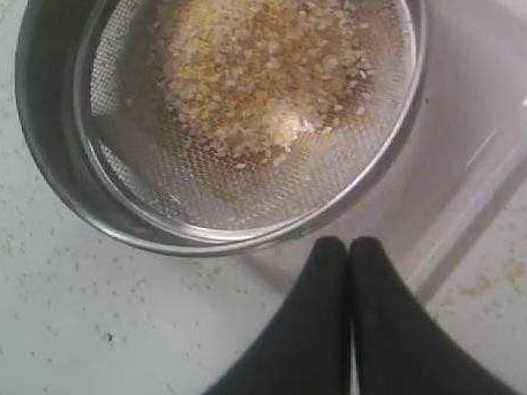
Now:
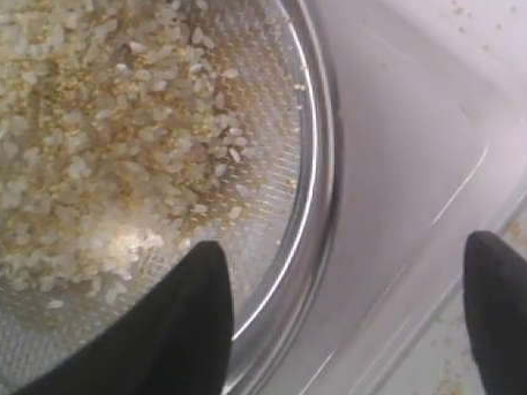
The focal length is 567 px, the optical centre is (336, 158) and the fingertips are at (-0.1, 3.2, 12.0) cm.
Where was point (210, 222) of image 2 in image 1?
[344, 117]
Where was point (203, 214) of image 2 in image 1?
[340, 112]
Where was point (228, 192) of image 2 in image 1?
[357, 99]
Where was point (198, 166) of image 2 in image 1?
[340, 79]
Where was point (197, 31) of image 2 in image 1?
[346, 2]
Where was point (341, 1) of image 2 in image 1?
out of view
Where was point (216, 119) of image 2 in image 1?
[353, 52]
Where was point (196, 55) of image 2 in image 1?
[344, 15]
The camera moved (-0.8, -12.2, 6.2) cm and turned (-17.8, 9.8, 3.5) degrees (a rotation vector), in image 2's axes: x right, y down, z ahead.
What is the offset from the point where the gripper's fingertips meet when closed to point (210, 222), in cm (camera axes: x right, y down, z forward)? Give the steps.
Same point in image 1: (344, 117)
Lens distortion: small
Without the rotation = (344, 117) rotated by (17.8, -9.8, -3.5) degrees = (234, -70)
Shift in y = -70 − 222 = -292 px
Pixels from centre = -70 − 158 = -228 px
Depth = (focal length × move down − pixels from centre × move ahead) / shift = (567 × (-12.2) − (-228) × 6.2) / (-292) = (-6917.4 − (-1413.6)) / (-292) = -5503.8 / (-292) = 18.8 cm
Right of the camera = (x − centre x) × depth / focal length = (210 − 336) × 18.8 / 567 = -4.2 cm
Down from the camera = (y − centre y) × depth / focal length = (222 − 158) × 18.8 / 567 = 2.1 cm
Offset = (right, down, depth) − fingertips = (-4.2, 2.1, 18.8) − (-0.1, 3.2, 12.0) = (-4.1, -1.1, 6.8) cm
Is that point where the fingertips would close? no
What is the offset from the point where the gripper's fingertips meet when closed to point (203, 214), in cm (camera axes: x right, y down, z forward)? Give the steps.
Same point in image 1: (340, 112)
Lens distortion: small
Without the rotation = (340, 112) rotated by (17.8, -9.8, -3.5) degrees = (229, -76)
Shift in y = -76 − 214 = -290 px
Pixels from centre = -76 − 158 = -234 px
Depth = (focal length × move down − pixels from centre × move ahead) / shift = (567 × (-12.2) − (-234) × 6.2) / (-290) = (-6917.4 − (-1450.8)) / (-290) = -5466.6 / (-290) = 18.9 cm
Right of the camera = (x − centre x) × depth / focal length = (203 − 336) × 18.9 / 567 = -4.4 cm
Down from the camera = (y − centre y) × depth / focal length = (214 − 158) × 18.9 / 567 = 1.9 cm
Offset = (right, down, depth) − fingertips = (-4.4, 1.9, 18.9) − (-0.1, 3.2, 12.0) = (-4.3, -1.3, 6.9) cm
Is that point where the fingertips would close? no
